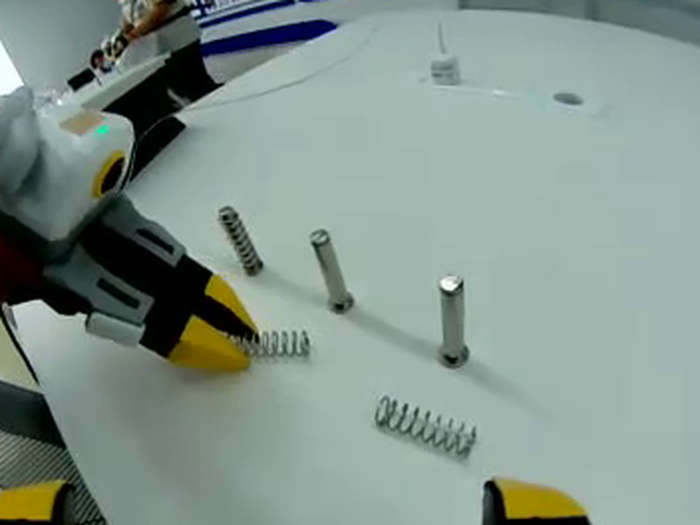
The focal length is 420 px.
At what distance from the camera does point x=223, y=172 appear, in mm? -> Roughly 477mm from the viewpoint.
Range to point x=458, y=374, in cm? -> It's roughly 21.7cm from the lens.
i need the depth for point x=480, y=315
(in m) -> The camera is 0.243m from point x=480, y=315.
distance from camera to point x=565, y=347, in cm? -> Around 21.2cm.
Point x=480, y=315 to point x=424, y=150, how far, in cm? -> Approximately 21.5cm.
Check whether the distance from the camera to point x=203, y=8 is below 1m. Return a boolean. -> False
